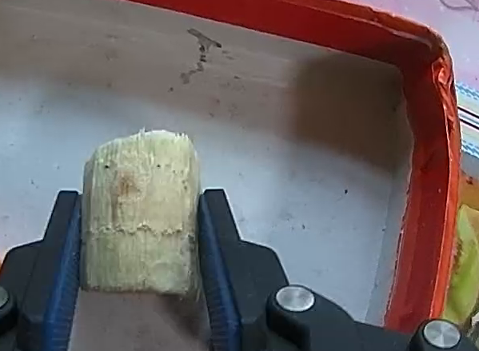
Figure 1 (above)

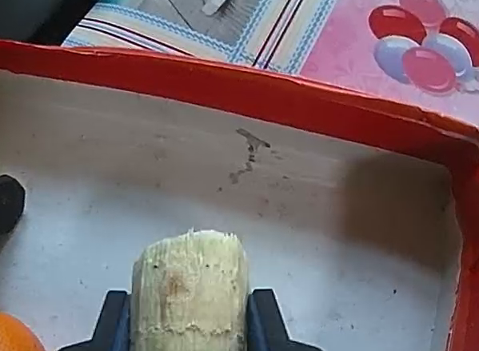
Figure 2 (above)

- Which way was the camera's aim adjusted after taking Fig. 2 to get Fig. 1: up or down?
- down
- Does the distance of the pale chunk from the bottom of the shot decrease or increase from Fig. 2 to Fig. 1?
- increase
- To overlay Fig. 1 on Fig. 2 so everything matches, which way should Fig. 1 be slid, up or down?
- down
